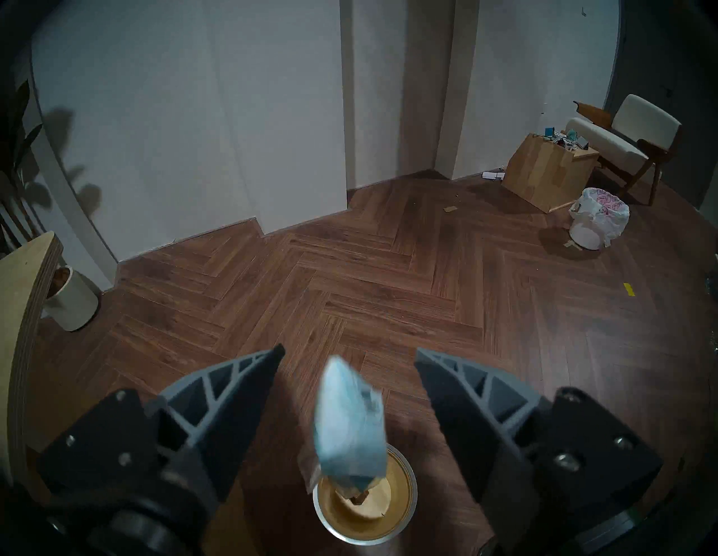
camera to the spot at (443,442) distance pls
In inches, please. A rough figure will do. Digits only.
29
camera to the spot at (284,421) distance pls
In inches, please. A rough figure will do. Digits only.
31
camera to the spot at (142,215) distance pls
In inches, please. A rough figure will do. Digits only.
49
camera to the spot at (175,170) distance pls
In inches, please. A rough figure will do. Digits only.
47
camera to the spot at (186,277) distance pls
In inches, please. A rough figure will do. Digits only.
48
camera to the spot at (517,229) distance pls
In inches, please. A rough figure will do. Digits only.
56
